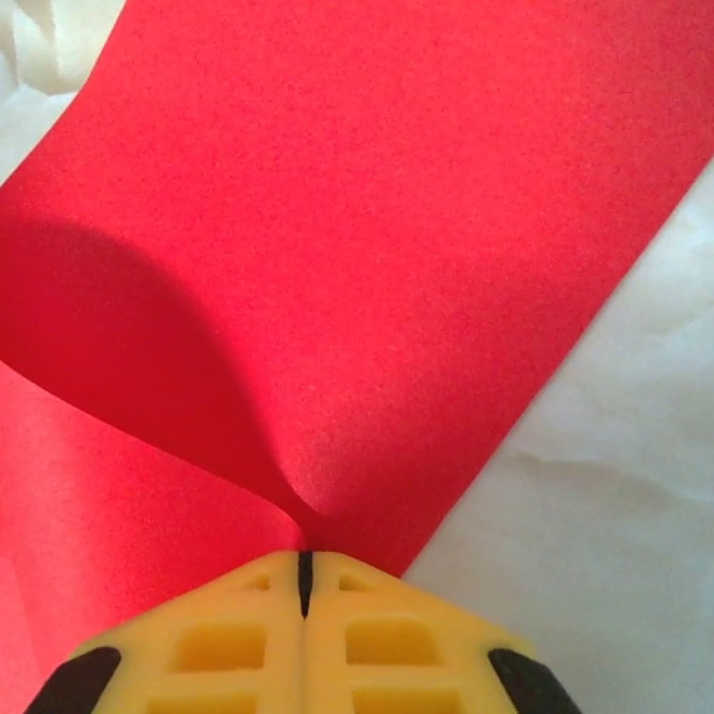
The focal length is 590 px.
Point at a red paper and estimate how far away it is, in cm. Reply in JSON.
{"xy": [311, 237], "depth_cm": 9.3}
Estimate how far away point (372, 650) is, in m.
0.072
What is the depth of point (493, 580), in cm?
8.9
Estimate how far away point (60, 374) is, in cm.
10.4
